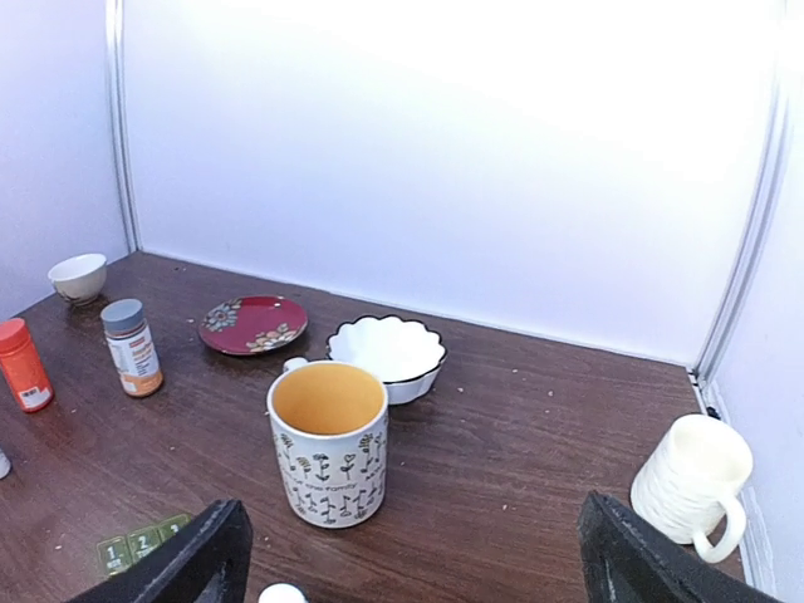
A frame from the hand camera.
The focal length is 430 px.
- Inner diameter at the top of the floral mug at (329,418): 0.080m
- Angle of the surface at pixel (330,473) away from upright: 1°
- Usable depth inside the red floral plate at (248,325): 0.012m
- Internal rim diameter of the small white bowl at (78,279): 0.106m
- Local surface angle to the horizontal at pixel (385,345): 36°
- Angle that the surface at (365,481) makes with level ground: 89°
